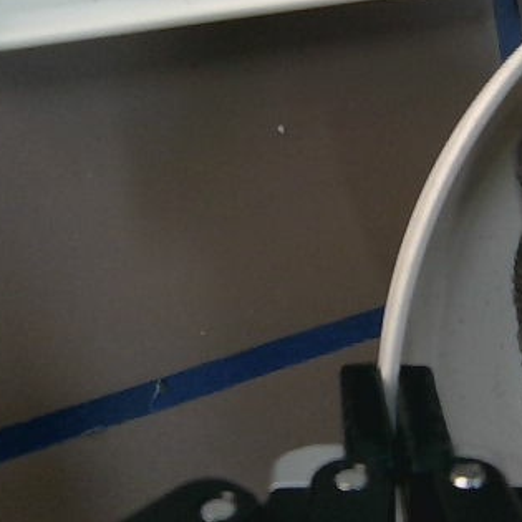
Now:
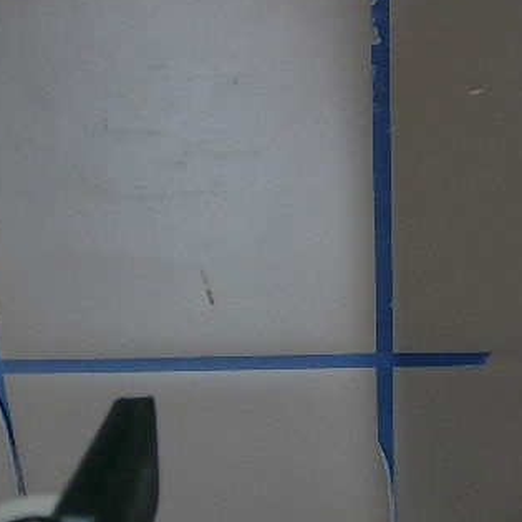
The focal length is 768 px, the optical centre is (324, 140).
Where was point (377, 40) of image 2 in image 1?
out of view
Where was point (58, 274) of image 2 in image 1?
out of view
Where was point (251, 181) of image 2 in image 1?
out of view
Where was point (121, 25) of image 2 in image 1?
out of view
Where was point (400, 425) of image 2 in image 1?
out of view
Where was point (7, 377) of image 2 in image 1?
out of view
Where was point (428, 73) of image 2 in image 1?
out of view
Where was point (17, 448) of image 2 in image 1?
out of view
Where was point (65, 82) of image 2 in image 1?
out of view
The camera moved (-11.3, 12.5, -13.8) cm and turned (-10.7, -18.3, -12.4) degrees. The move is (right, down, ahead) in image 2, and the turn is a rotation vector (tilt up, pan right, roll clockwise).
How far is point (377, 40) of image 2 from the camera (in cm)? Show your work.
Match in image 1: out of view, so can't triangulate
Depth by eye ≈ 40.6 cm
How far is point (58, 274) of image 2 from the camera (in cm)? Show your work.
Match in image 1: out of view, so can't triangulate
Depth by eye ≈ 45.1 cm
